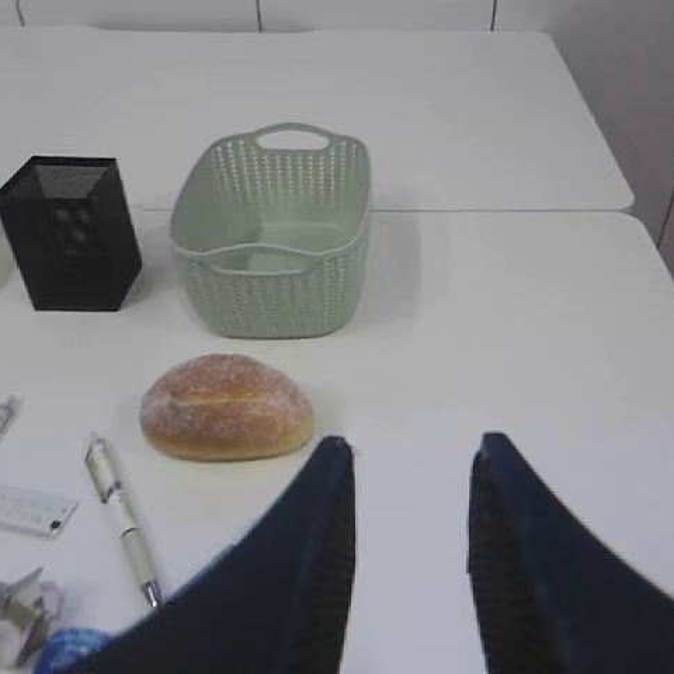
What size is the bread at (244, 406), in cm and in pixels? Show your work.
Actual size ≈ 11.0 cm
Endpoints: (140, 411), (310, 403)
Size in pixels = √((310 - 140)² + (411 - 403)²) = 170 px
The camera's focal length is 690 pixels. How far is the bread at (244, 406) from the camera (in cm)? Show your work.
Depth = focal length · actual size / size in pixels = 690 · 11.0 / 170 = 44.6 cm
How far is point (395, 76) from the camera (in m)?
1.023
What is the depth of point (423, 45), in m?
1.124
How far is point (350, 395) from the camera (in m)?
0.520
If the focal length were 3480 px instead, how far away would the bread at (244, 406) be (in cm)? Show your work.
Depth = focal length · actual size / size in pixels = 3480 · 11.0 / 170 = 225.2 cm
